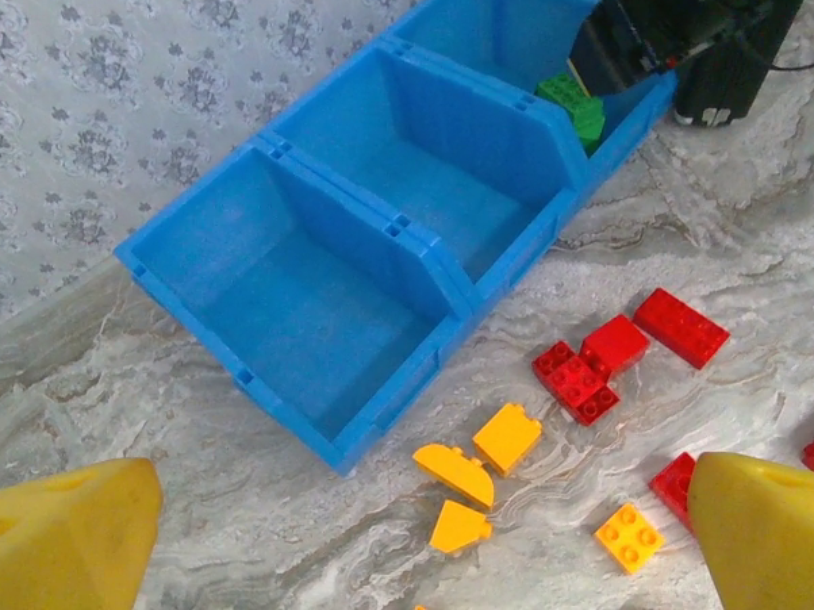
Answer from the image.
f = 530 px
Relative to the yellow brick at (628,534), the gripper is on the left.
camera-frame move from the blue tray at (350,244) to the yellow brick at (628,534): 194mm right, 199mm down and 111mm back
